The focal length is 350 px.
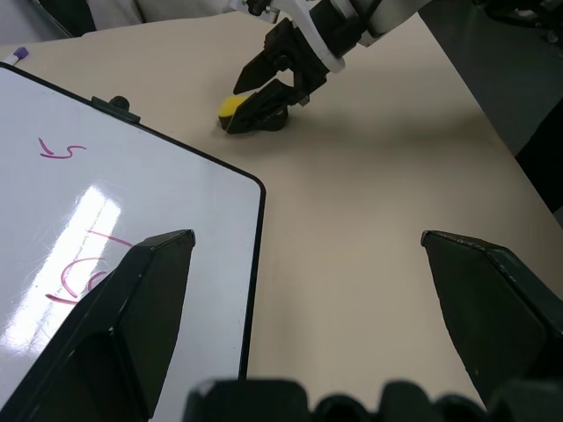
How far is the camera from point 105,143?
0.731 ft

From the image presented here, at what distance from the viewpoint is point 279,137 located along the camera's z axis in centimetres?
34.1

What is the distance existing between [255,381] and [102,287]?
36 millimetres

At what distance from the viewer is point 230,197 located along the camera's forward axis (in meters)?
0.251

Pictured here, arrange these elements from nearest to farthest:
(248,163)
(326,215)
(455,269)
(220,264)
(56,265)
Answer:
(455,269)
(56,265)
(220,264)
(326,215)
(248,163)

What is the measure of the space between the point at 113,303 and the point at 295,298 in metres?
0.172

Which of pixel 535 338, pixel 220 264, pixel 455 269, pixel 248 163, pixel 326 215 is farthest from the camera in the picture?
pixel 248 163

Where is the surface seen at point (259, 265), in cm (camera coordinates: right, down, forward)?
(-1.4, 3.6, 24.4)

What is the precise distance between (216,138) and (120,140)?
130 millimetres

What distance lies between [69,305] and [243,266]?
9.8 centimetres

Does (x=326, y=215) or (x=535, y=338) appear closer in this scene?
(x=535, y=338)

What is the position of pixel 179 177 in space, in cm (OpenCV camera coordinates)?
(-6.9, -2.5, 23.8)

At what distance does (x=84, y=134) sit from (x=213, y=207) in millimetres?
93

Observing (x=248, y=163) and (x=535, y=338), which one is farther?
(x=248, y=163)

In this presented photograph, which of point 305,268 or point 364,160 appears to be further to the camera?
point 364,160

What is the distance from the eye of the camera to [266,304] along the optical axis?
22.3cm

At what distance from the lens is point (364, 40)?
291mm

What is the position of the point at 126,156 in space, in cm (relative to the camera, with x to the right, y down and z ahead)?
(-10.0, -3.7, 22.5)

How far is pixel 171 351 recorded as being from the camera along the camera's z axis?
85 millimetres

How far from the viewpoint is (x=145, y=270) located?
0.231 ft

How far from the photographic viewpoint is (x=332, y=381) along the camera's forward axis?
191 millimetres

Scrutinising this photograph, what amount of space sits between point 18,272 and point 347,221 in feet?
0.664

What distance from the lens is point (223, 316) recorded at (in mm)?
199
